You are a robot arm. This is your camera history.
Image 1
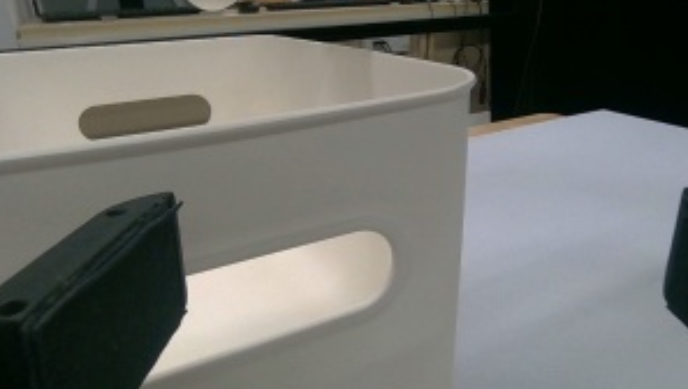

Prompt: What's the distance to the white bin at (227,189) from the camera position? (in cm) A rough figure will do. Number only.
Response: 12

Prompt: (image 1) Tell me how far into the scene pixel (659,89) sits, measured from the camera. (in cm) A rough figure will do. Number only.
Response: 124

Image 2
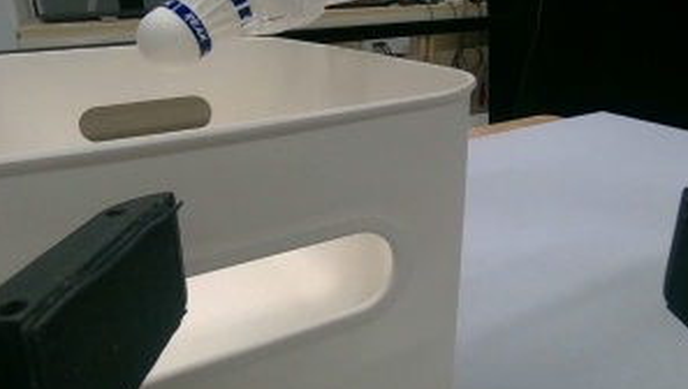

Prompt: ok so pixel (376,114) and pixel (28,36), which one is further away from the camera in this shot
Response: pixel (28,36)

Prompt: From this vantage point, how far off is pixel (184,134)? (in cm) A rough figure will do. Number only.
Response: 11

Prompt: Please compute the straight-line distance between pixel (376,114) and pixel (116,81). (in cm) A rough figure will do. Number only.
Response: 25

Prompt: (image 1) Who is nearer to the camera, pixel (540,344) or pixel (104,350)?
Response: pixel (104,350)

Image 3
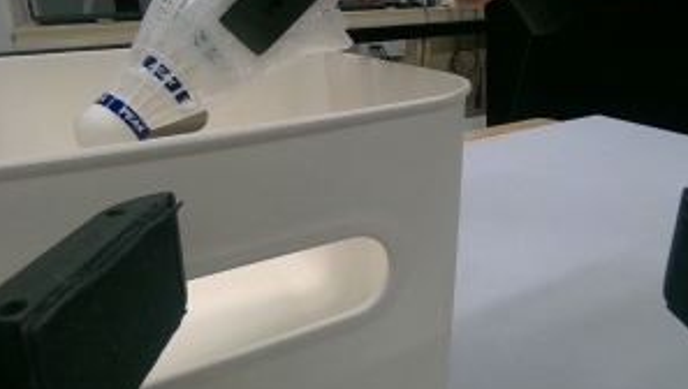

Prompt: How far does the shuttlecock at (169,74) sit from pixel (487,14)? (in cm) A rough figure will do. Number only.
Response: 151

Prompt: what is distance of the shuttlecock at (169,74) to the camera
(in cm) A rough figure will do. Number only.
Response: 22

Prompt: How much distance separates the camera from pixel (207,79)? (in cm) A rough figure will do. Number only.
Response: 22

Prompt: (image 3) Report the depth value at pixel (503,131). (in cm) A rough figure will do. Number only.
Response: 73

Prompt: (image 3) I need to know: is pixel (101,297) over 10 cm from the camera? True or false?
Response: False

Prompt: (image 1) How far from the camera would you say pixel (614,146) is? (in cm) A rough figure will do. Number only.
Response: 55

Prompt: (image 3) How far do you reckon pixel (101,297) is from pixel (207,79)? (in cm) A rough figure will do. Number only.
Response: 17

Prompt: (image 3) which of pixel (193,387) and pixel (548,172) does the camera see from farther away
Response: pixel (548,172)

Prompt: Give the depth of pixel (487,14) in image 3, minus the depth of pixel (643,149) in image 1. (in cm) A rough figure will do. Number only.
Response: 100

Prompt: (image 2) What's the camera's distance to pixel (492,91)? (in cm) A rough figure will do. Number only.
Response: 161

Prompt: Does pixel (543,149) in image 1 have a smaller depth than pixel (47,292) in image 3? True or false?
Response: False

